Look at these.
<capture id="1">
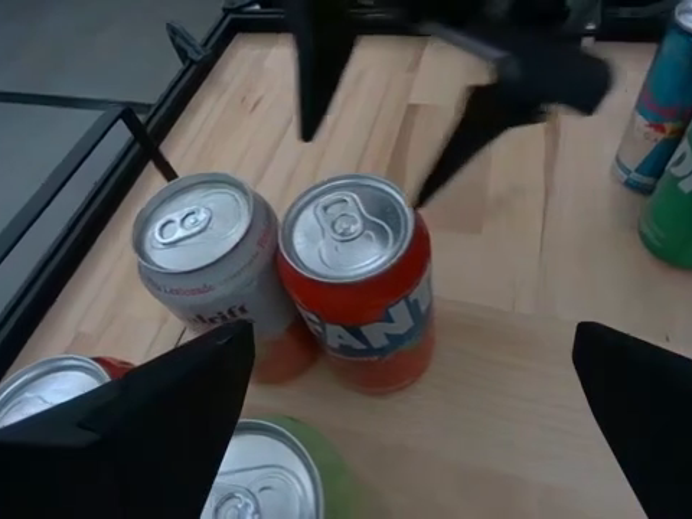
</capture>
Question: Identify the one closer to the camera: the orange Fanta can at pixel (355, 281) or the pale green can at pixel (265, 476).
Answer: pale green can

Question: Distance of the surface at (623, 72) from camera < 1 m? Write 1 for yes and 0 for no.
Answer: 1

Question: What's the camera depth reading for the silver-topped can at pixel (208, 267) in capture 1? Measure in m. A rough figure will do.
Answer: 0.19

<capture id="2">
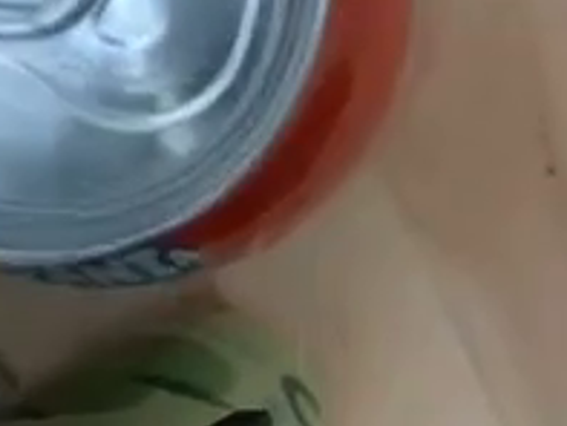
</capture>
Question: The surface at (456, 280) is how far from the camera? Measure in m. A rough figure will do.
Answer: 0.21

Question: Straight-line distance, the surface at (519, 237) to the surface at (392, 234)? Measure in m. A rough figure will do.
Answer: 0.03

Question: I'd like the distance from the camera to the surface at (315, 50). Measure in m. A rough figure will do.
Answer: 0.09

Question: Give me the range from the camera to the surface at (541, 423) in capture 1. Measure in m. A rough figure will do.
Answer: 0.24

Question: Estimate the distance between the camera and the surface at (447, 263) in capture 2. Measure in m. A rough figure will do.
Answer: 0.21

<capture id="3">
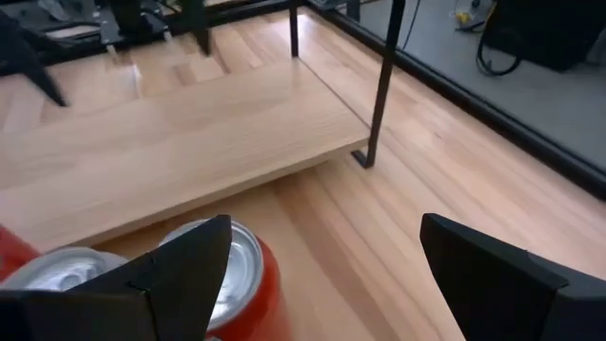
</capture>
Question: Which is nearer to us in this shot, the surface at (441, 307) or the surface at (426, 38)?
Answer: surface at (441, 307)

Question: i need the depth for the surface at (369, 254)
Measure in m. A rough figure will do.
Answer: 0.27

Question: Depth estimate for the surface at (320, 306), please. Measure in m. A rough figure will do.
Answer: 0.24

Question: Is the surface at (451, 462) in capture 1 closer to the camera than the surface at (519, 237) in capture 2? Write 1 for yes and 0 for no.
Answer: 0

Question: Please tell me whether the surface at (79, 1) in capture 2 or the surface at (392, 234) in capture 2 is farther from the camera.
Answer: surface at (392, 234) in capture 2

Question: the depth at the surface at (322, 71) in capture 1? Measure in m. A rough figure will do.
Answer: 0.25

